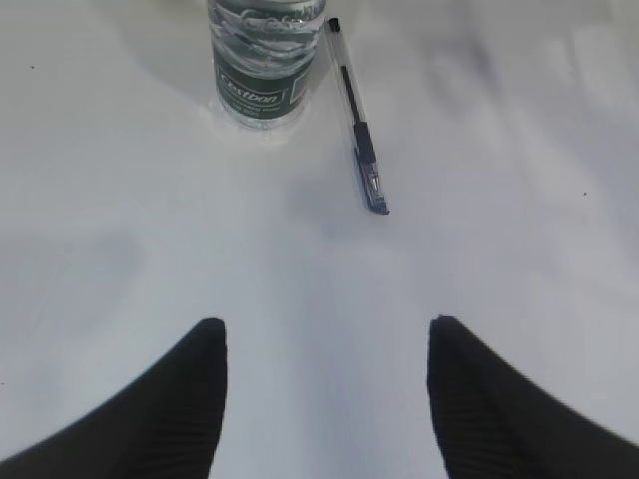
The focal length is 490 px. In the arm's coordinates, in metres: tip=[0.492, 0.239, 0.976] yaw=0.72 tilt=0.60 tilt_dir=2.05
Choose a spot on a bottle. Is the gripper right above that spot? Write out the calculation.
Bottle: pixel (265, 39)
Spot straight below the gripper: (272, 336)
Error right in the image: about -0.015 m
Error up in the image: about 0.144 m
Image right, in the arm's axes = (cos(yaw), sin(yaw)) = (cos(0.72), sin(0.72)) = (0.752, 0.659)
Image up, in the arm's axes = (-sin(yaw), cos(yaw)) = (-0.659, 0.752)
Move = error right * image right + error up * image up = -0.015 * (0.752, 0.659) + 0.144 * (-0.659, 0.752) = (-0.106, 0.098) m
New position = tip + move = (0.492, 0.239) + (-0.106, 0.098) = (0.386, 0.337) m
Length of the move = sqrt((-0.106)^2 + 0.098^2) = 0.144 m
Lined up (within 0.02 m)? 0.144 >= 0.02, so no
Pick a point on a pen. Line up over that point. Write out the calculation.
Pen: pixel (364, 152)
Spot straight below the gripper: (272, 336)
Error right in the image: about 0.060 m
Error up in the image: about 0.127 m
Image right, in the arm's axes = (cos(yaw), sin(yaw)) = (cos(0.72), sin(0.72)) = (0.752, 0.659)
Image up, in the arm's axes = (-sin(yaw), cos(yaw)) = (-0.659, 0.752)
Move = error right * image right + error up * image up = 0.060 * (0.752, 0.659) + 0.127 * (-0.659, 0.752) = (-0.039, 0.135) m
New position = tip + move = (0.492, 0.239) + (-0.039, 0.135) = (0.453, 0.374) m
Length of the move = sqrt((-0.039)^2 + 0.135^2) = 0.141 m
Lined up before the move (within 0.02 m)? 0.141 >= 0.02, so no
